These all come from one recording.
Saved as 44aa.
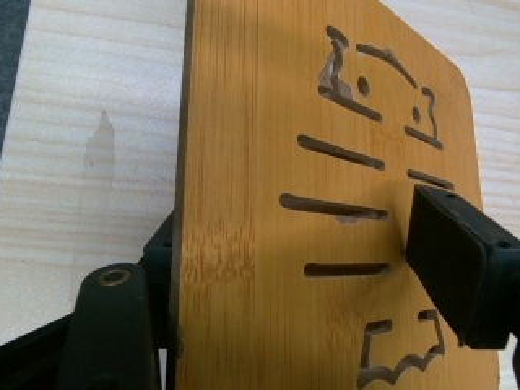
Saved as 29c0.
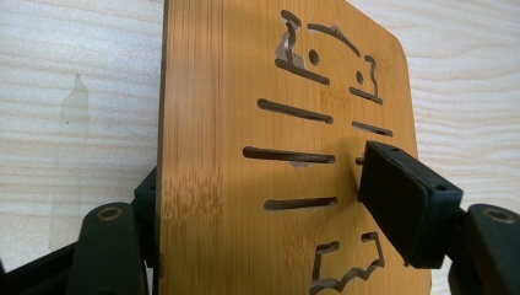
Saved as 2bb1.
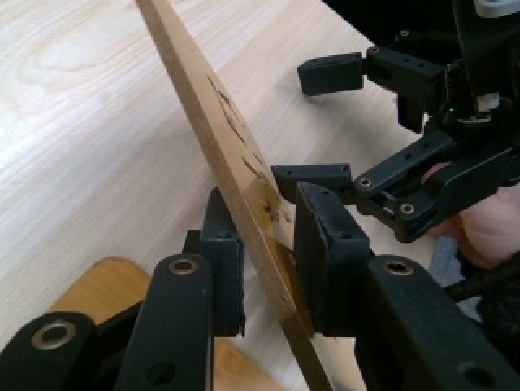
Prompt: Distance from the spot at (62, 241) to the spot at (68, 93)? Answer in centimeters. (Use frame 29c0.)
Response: Around 5.6 centimeters

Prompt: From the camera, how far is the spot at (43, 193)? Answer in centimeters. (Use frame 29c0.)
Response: Around 9.7 centimeters

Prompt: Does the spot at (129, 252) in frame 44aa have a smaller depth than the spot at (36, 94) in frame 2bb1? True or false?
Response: True

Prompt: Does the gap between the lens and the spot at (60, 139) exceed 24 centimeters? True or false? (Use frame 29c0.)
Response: False

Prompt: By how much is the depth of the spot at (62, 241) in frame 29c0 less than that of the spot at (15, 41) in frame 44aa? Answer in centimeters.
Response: 64.5 centimeters

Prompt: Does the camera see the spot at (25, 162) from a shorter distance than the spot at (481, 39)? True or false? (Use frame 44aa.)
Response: True

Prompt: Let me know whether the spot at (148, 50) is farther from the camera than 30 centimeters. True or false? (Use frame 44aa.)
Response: False

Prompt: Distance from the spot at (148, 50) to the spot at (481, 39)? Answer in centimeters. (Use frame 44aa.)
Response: Around 15.9 centimeters

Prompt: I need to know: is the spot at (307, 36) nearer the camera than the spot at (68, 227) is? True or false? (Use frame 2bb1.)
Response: False

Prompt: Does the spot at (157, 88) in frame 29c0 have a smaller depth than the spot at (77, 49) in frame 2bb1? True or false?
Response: True

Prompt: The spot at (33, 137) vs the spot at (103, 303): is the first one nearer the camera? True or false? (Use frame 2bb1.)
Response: False

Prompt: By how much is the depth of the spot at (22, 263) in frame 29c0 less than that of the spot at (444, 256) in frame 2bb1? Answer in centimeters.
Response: 16.5 centimeters

